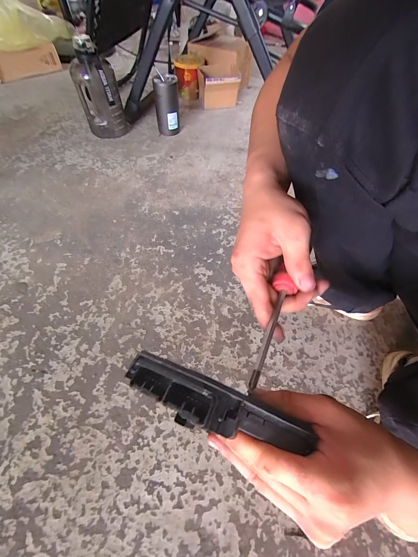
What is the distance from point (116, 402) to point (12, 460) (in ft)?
0.54

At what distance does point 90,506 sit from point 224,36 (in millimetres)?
1940

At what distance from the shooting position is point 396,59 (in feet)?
0.46

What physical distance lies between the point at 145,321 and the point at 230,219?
0.38 metres

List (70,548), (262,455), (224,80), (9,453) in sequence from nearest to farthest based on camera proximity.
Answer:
(262,455)
(70,548)
(9,453)
(224,80)

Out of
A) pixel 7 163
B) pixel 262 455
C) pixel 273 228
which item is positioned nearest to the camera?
pixel 262 455

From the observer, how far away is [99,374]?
1.398 ft

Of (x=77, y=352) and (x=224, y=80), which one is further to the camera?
(x=224, y=80)

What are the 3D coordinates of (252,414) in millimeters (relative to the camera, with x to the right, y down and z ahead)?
(31, 95, 161)

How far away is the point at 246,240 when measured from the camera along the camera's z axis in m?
0.20

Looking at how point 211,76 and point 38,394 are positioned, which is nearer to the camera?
point 38,394

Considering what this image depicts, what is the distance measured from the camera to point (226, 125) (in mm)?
995

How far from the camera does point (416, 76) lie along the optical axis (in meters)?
0.14

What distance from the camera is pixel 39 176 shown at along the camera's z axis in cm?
73.6

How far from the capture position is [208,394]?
15.7 centimetres

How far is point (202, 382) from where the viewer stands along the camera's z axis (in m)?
0.16

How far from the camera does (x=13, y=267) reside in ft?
1.80

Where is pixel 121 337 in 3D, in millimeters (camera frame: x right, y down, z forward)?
(-177, 119, 464)

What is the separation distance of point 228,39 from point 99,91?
102.1 cm

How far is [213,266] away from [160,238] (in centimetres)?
17.0

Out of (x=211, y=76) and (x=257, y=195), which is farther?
(x=211, y=76)

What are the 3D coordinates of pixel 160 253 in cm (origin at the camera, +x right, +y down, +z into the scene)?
(-12.5, -6.3, 58.7)

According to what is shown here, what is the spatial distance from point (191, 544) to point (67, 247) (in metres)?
0.62
